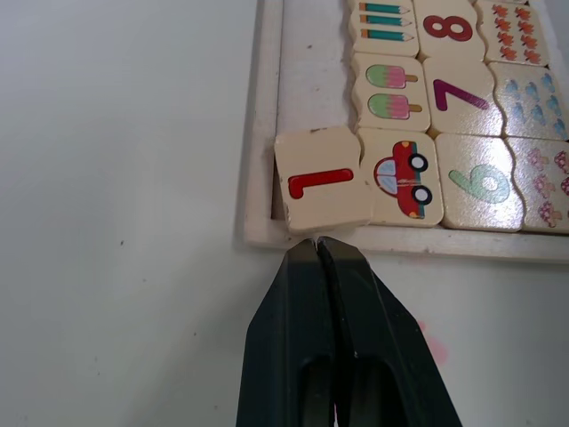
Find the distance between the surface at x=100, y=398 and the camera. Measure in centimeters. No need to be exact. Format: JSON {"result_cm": 9}
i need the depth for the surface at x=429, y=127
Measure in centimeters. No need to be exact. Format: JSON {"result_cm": 13}
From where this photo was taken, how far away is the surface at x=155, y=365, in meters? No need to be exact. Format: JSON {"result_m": 0.09}
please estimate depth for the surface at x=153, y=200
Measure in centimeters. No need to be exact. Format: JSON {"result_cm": 11}
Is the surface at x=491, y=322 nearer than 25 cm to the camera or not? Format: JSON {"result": true}
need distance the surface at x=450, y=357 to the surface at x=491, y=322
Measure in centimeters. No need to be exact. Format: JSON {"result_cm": 2}
